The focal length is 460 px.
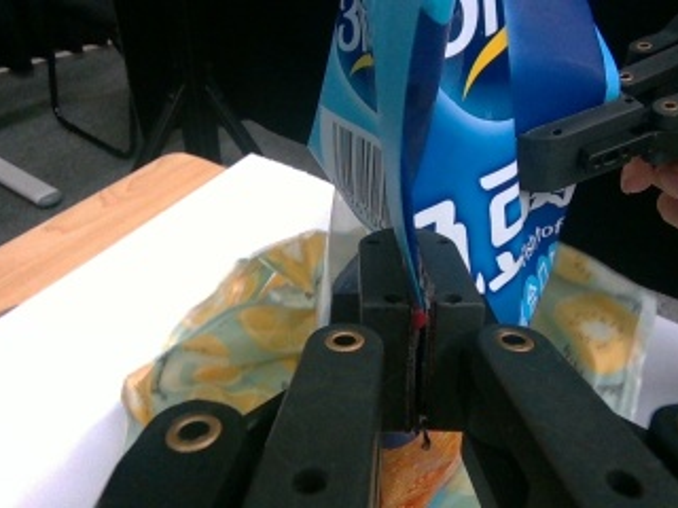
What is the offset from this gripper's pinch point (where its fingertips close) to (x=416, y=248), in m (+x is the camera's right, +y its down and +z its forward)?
(0.001, -0.009, -0.021)

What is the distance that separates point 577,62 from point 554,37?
0.012 meters

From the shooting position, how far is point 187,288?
0.342 m

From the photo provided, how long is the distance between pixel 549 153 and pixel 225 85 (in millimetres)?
1419

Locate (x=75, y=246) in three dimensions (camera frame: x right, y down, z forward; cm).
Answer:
(-22.0, -0.6, 39.2)

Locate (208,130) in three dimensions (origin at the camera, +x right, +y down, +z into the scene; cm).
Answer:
(-40.6, -38.8, 145.7)

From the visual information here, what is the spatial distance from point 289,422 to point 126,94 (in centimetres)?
217.7

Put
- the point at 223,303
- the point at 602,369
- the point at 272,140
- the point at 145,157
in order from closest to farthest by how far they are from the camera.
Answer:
the point at 602,369, the point at 223,303, the point at 145,157, the point at 272,140

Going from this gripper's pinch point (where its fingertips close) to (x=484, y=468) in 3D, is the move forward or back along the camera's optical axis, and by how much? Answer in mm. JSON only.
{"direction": "back", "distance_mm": 40}

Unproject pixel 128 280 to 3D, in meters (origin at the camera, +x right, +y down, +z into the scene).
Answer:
(-0.154, 0.019, 0.343)

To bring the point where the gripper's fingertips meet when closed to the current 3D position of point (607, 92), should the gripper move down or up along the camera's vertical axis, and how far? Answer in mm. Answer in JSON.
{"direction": "up", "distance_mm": 64}

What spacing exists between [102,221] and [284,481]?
42.4cm

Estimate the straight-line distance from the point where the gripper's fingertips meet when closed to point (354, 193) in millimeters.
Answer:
53

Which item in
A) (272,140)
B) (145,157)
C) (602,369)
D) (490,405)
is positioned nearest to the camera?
(490,405)

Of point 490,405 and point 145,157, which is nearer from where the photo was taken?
point 490,405

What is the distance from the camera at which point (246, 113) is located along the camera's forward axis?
1452 millimetres

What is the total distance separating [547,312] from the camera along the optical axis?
0.257 meters

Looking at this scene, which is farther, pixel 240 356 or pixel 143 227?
pixel 143 227

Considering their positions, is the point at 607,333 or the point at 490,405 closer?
the point at 490,405

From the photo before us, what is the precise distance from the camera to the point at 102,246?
0.395 metres

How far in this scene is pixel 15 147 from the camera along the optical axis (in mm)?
1577

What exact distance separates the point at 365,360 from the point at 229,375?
20.7cm

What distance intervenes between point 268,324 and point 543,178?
0.167m

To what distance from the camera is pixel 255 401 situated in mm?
245

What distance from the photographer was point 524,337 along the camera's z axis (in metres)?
0.073

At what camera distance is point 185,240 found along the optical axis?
38.1 centimetres

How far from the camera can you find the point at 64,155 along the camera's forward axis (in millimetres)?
1571
